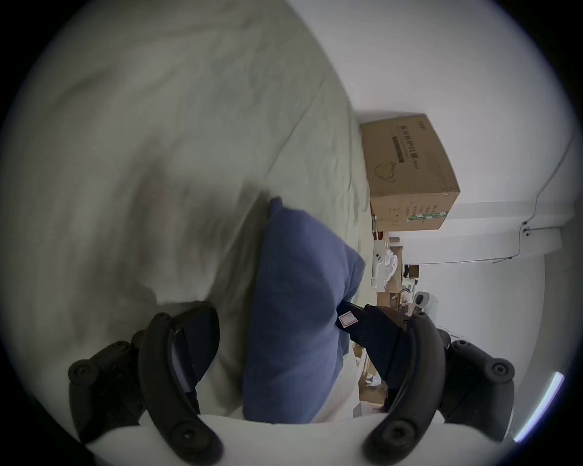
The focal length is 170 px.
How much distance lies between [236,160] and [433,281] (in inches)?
127.44

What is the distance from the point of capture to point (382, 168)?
80.8 centimetres

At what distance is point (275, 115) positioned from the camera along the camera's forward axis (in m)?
0.149

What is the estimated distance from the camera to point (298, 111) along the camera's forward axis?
192mm

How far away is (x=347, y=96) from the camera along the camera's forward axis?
0.732m

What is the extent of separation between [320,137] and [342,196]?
12.4 cm

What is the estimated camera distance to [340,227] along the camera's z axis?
29.9 cm

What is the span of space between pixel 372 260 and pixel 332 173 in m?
0.635

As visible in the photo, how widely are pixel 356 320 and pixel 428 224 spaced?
3.657 ft

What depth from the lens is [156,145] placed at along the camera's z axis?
60mm

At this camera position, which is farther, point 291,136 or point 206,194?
point 291,136

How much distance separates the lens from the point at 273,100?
14.6 cm

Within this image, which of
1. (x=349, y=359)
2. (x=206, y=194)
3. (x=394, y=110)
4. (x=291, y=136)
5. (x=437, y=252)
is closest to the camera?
(x=206, y=194)

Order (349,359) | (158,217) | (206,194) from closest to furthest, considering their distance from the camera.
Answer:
1. (158,217)
2. (206,194)
3. (349,359)

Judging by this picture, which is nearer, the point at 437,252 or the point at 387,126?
the point at 387,126

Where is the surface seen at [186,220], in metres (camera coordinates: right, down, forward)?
(-0.054, -0.007, 0.078)

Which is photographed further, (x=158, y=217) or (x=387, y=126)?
(x=387, y=126)

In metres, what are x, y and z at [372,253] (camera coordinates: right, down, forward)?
(0.395, 0.098, 0.782)

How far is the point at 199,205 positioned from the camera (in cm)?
8.5

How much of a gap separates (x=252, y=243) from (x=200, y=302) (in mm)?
53

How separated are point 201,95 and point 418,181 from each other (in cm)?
93.4

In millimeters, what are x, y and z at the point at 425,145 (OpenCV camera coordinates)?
(754, -498, 699)

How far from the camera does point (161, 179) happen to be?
2.54 inches
